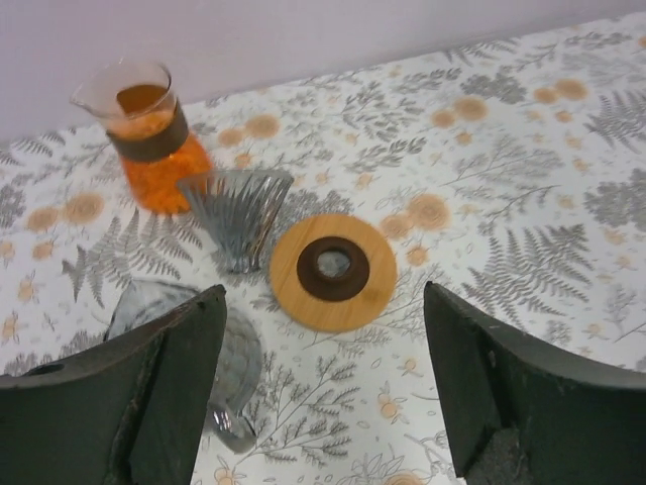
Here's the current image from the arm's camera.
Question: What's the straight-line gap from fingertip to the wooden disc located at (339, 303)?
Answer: From the end effector fingertips to the wooden disc located at (339, 303) it is 211 mm.

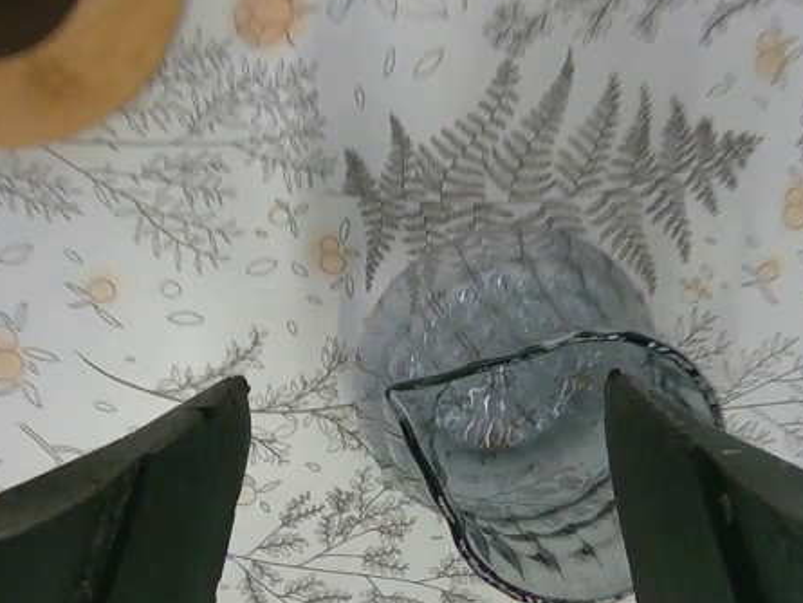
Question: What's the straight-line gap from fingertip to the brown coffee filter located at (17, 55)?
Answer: From the end effector fingertips to the brown coffee filter located at (17, 55) it is 166 mm.

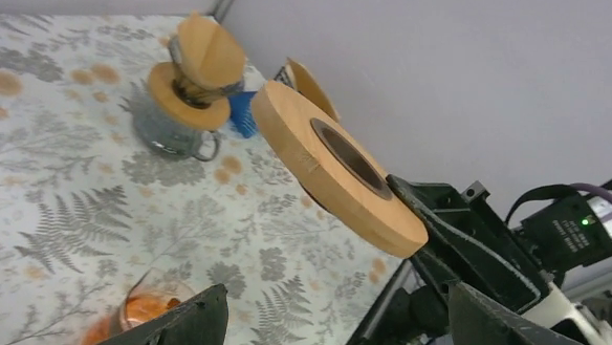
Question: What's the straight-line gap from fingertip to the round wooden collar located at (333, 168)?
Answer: From the end effector fingertips to the round wooden collar located at (333, 168) it is 61 mm.

